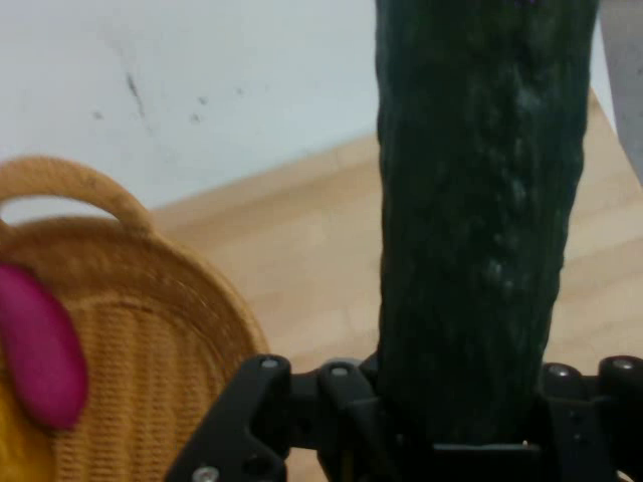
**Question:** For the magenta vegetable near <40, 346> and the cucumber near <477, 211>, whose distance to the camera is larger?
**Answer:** magenta vegetable

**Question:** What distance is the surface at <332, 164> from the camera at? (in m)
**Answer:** 0.454

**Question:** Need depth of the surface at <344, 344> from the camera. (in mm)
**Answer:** 422

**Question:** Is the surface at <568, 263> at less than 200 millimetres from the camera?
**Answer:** no

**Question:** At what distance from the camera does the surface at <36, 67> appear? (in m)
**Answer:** 0.492

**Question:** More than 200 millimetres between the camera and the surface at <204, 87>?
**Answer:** yes

